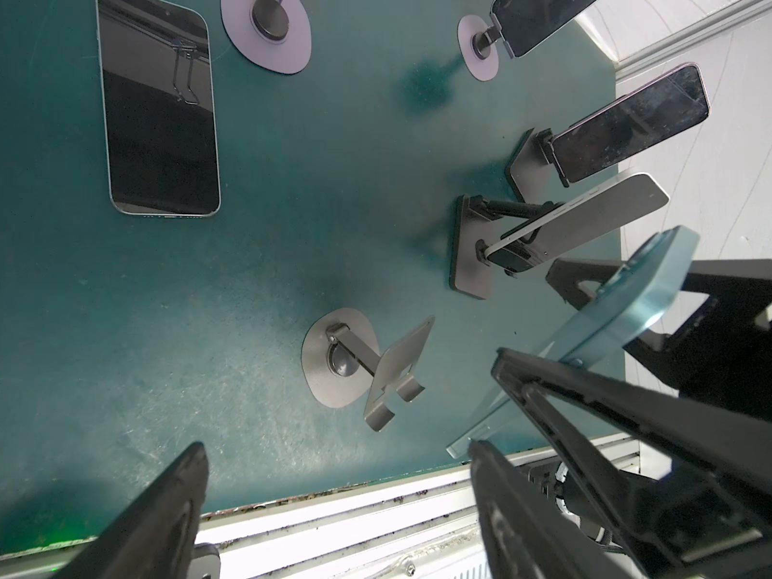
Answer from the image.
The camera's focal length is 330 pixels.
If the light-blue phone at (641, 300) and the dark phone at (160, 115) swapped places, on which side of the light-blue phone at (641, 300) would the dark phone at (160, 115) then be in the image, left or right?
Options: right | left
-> right
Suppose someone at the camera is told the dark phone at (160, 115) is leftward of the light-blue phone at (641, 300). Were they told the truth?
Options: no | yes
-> yes
